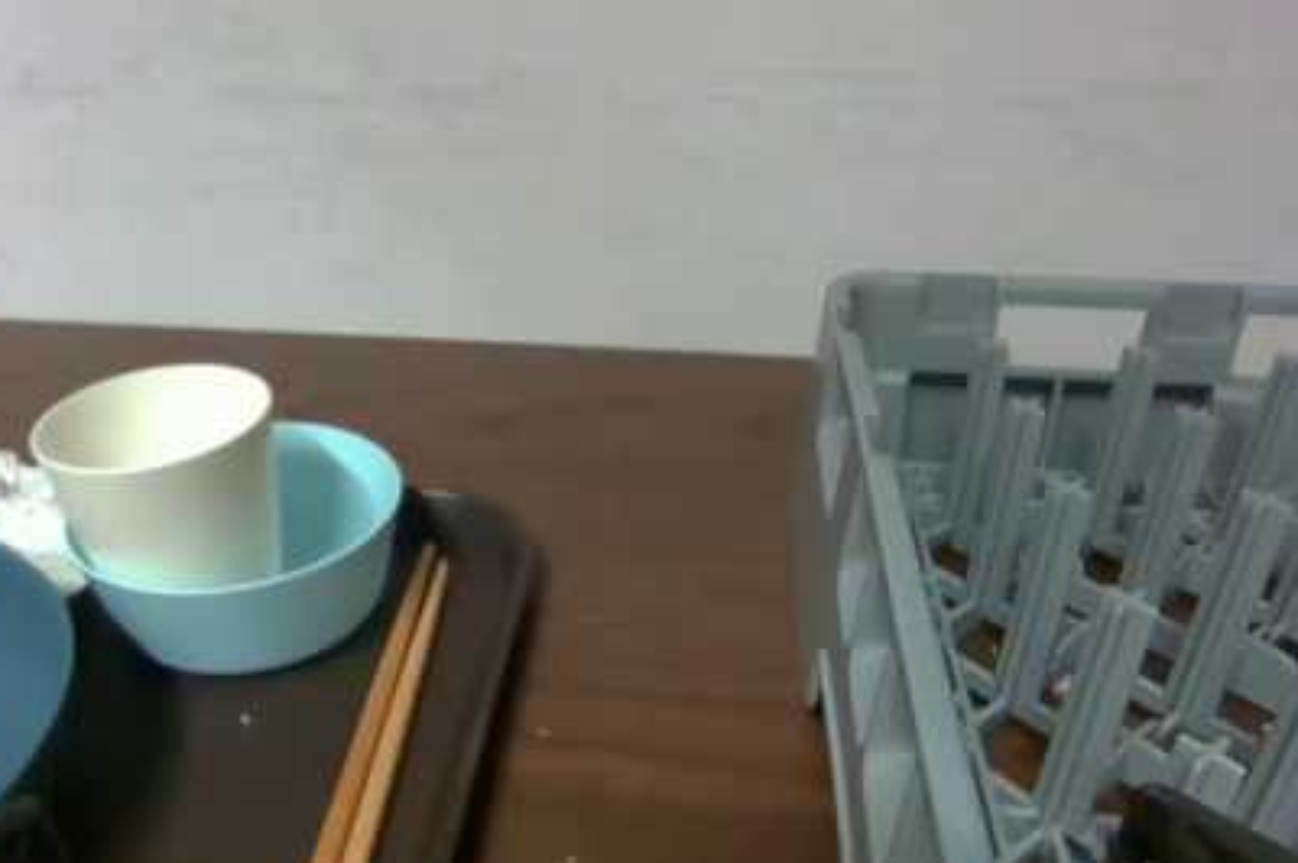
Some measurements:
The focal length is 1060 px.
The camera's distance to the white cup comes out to 0.327 metres.
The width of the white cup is 0.066 metres.
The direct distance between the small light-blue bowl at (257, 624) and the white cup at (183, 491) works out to 0.054 metres.
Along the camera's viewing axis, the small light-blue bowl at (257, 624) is 0.353 metres out.
